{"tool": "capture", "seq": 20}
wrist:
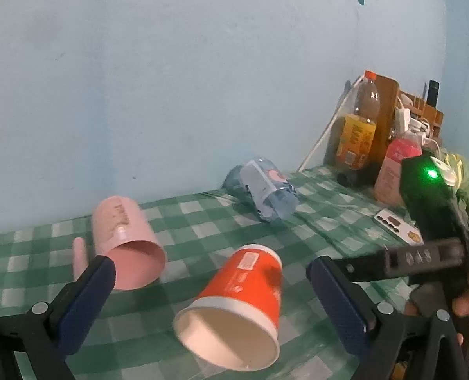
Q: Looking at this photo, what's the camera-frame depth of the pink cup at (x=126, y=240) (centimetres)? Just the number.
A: 20.3
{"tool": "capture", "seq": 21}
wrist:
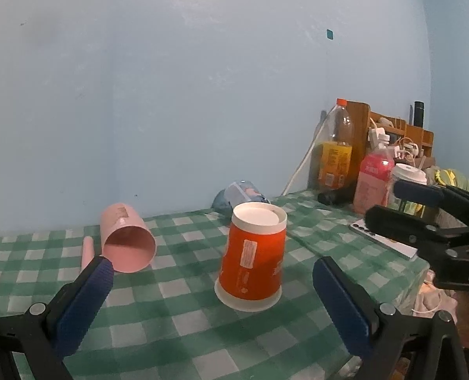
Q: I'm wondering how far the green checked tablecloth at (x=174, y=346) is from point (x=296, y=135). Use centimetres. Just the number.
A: 55.0
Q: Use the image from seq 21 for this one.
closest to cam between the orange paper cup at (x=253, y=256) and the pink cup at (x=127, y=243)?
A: orange paper cup
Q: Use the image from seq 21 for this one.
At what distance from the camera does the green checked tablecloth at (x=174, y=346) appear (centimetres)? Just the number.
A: 19.3
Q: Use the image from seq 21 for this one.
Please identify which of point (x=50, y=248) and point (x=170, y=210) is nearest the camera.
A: point (x=50, y=248)
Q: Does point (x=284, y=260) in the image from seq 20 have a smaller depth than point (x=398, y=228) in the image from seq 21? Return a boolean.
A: False
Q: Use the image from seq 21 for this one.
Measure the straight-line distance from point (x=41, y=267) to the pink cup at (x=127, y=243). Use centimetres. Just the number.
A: 14.6
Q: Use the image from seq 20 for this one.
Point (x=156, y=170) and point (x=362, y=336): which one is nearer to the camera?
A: point (x=362, y=336)
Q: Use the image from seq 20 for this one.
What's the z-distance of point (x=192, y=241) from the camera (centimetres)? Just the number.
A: 31.6
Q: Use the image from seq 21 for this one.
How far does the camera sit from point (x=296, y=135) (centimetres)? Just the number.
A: 60.3
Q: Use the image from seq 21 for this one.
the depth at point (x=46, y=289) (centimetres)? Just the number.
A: 21.5
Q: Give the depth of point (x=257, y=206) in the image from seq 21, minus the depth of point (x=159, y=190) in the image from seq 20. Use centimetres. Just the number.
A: -12.7
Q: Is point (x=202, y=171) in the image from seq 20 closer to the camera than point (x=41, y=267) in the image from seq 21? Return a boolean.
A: False
